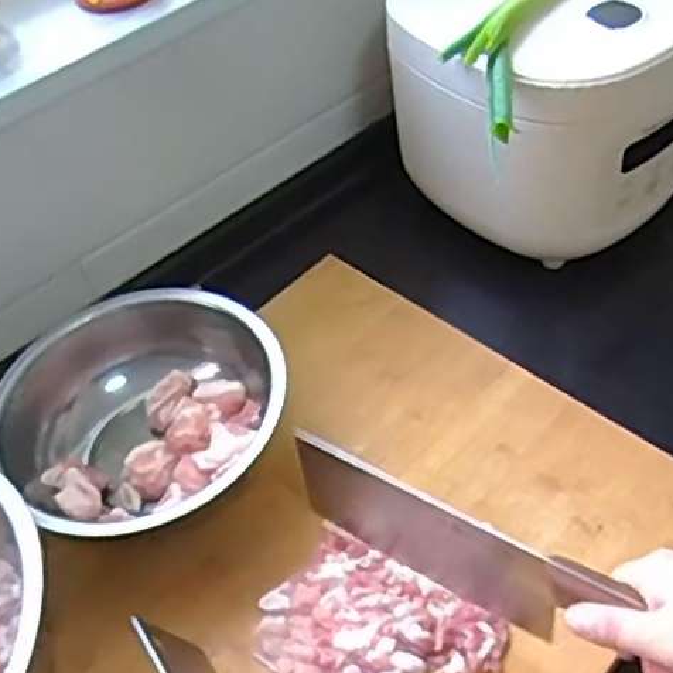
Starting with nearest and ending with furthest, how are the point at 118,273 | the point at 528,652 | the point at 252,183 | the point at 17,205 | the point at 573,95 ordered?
the point at 528,652 → the point at 573,95 → the point at 17,205 → the point at 118,273 → the point at 252,183

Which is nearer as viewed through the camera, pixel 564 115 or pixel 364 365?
pixel 564 115

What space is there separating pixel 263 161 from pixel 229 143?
0.163 feet

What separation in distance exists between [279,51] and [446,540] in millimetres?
444

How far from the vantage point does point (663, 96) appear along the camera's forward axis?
0.62 meters

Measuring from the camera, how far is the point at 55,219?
0.69 m

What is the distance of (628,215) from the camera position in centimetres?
68.8

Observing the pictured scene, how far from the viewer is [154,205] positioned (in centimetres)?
77.0

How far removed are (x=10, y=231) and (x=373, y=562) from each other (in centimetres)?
36.9

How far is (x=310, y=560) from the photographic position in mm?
570

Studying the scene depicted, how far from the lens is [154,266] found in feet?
2.57

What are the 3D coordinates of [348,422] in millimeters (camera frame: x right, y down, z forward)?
(9, 63, 642)

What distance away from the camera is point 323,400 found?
0.65 m

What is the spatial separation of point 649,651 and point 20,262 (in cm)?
52.6

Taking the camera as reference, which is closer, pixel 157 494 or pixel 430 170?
pixel 157 494

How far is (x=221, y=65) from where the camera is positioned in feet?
2.41

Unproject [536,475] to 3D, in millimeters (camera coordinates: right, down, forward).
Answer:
(137, 96, 593)

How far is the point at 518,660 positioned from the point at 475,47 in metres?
0.40

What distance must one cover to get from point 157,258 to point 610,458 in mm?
422

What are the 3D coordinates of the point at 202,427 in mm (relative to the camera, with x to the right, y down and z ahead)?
(-95, 65, 625)

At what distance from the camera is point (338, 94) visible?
0.83m

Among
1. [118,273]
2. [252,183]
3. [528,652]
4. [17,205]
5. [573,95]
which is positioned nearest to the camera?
[528,652]
